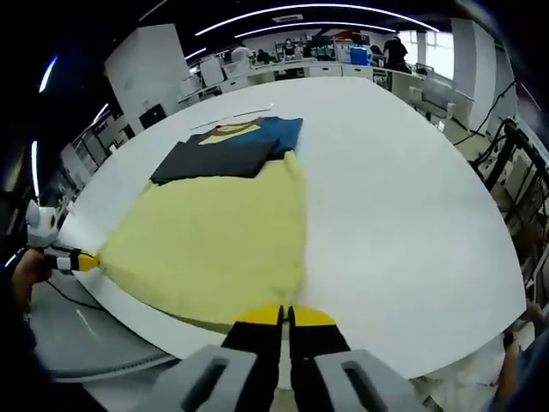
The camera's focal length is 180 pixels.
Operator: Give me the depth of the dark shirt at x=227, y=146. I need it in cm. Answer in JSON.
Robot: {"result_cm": 32.3}
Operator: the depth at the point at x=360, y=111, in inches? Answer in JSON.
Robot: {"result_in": 14.2}
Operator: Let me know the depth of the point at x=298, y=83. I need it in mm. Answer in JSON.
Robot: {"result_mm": 667}
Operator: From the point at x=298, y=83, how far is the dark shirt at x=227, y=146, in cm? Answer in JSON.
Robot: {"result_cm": 63.1}
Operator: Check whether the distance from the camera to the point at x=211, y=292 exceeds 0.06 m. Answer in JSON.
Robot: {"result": true}
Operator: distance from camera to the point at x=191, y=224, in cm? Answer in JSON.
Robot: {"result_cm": 21.3}
